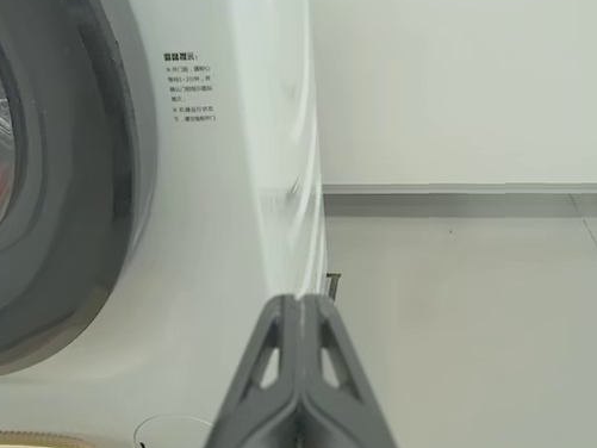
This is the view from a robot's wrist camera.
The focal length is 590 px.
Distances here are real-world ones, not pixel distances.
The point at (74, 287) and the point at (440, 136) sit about 685 millimetres from each other.
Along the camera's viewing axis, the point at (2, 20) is 307 millimetres out.
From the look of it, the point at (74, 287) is 374 millimetres from the camera.
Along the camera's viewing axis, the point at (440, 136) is 926 millimetres out.
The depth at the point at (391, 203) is 1070 millimetres.
